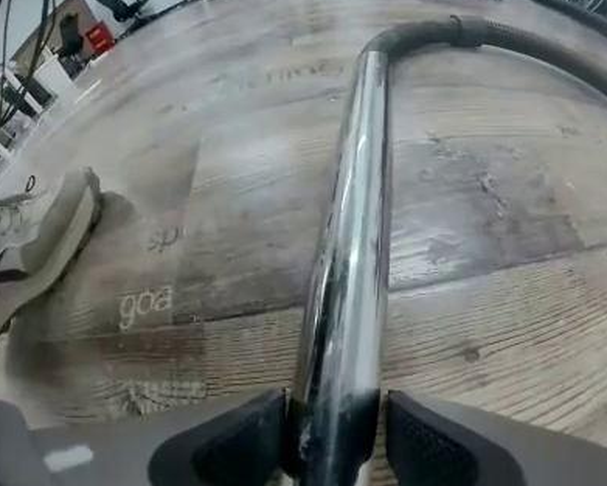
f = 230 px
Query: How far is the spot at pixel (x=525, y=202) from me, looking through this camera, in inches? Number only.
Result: 4.3
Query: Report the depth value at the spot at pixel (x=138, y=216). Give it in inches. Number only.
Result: 7.4
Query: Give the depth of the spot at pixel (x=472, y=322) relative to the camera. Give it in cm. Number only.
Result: 8.7
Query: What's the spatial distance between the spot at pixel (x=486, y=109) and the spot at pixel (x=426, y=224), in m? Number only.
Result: 0.150
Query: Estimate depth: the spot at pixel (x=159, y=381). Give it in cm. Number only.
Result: 11.6
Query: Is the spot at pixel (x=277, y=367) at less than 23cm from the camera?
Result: Yes
